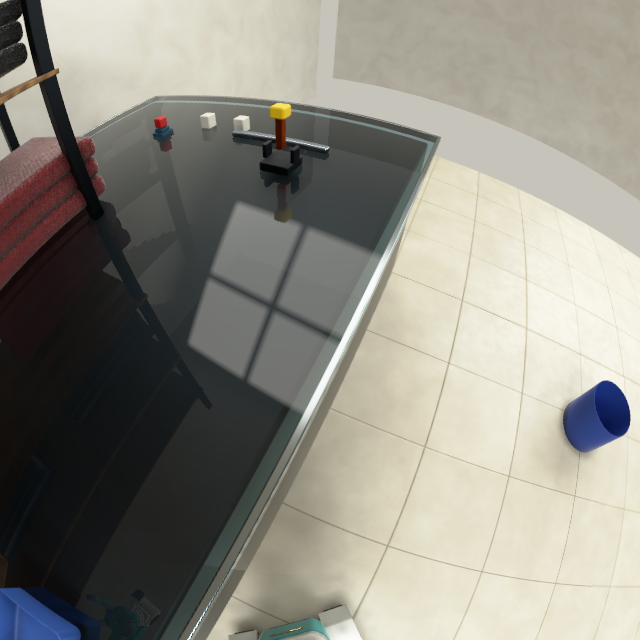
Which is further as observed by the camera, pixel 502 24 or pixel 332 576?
pixel 502 24

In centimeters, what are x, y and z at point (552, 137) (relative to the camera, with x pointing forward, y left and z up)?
(376.9, -382.6, 300.3)

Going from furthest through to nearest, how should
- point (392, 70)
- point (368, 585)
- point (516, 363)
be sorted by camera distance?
1. point (392, 70)
2. point (516, 363)
3. point (368, 585)

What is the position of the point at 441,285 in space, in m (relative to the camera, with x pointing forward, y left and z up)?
(1.813, -0.716, 0.203)

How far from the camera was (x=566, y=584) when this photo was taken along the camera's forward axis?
82.7 centimetres

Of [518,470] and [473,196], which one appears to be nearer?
[518,470]

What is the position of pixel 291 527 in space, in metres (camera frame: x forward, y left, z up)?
(1.060, 0.109, -0.791)

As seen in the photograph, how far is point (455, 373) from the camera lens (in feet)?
4.859

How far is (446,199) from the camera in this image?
7.812 feet

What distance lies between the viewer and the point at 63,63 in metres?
0.971

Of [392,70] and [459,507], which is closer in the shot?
[459,507]

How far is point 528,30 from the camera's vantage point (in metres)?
2.667

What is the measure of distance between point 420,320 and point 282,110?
1268 mm

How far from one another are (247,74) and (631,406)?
13.585ft

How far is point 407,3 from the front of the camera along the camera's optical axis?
315.6cm

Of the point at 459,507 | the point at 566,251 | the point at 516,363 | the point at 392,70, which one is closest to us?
the point at 459,507

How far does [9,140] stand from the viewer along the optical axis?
62.6cm

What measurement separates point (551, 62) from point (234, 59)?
4566 millimetres

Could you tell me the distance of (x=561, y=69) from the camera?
2855mm

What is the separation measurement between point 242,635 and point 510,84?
21.038 ft

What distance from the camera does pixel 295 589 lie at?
912 millimetres

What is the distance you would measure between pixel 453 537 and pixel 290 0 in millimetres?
4552

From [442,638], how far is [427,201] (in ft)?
8.896
